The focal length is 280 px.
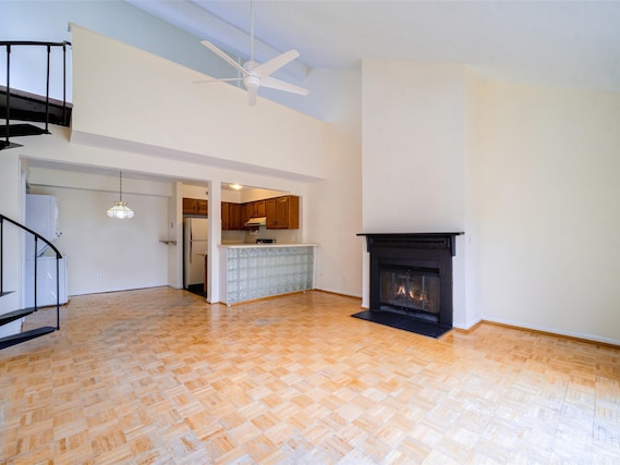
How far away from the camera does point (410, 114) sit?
4.03 m

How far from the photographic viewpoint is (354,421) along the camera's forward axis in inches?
71.9

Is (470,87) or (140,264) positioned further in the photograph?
(140,264)

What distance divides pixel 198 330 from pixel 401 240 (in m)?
2.98

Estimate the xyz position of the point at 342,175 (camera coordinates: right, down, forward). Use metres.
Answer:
(0.67, -1.15, 5.70)

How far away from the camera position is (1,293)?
3028mm

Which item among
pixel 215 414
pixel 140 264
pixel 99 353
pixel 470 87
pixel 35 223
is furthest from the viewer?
pixel 140 264

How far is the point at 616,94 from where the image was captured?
9.73 feet

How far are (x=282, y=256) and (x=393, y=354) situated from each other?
10.5 feet

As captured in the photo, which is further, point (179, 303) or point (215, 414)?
point (179, 303)

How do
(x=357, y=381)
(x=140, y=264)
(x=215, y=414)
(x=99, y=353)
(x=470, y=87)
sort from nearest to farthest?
(x=215, y=414) → (x=357, y=381) → (x=99, y=353) → (x=470, y=87) → (x=140, y=264)

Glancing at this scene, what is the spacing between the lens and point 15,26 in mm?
4398

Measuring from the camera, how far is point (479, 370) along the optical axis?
251 centimetres

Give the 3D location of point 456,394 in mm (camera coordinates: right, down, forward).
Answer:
(1111, 1232, 2122)

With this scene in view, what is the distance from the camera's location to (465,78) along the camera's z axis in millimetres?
3600

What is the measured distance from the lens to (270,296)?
5.43 meters

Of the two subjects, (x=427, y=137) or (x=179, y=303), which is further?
(x=179, y=303)

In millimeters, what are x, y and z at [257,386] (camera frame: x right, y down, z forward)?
(-416, 1234, 2270)

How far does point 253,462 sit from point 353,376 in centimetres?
113

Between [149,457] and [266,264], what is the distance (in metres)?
3.88

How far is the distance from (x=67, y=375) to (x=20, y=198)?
2433mm

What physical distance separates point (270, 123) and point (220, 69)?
2612 mm

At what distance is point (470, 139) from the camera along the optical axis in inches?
145
